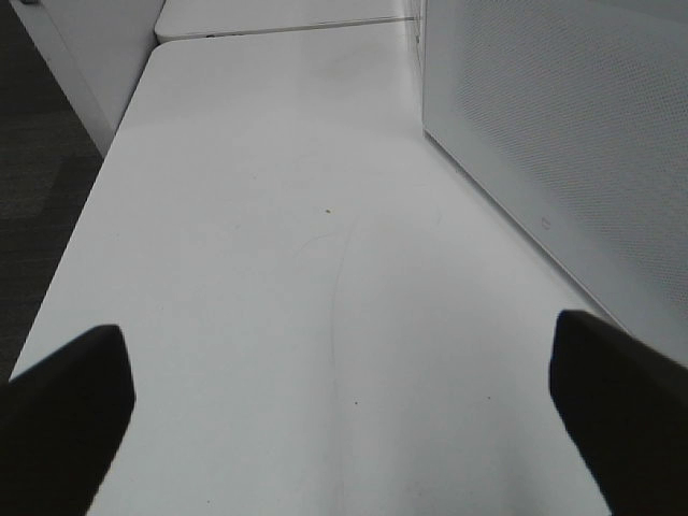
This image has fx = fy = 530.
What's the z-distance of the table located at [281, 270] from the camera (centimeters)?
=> The depth is 45.6 cm.
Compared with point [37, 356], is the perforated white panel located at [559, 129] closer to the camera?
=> yes
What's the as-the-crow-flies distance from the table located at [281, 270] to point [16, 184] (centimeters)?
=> About 151.9 cm, straight-line.
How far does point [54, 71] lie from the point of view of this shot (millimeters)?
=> Somewhere near 540 mm.
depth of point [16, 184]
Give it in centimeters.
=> About 163.5 cm from the camera.
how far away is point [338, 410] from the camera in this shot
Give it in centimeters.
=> Depth: 37.2 cm.
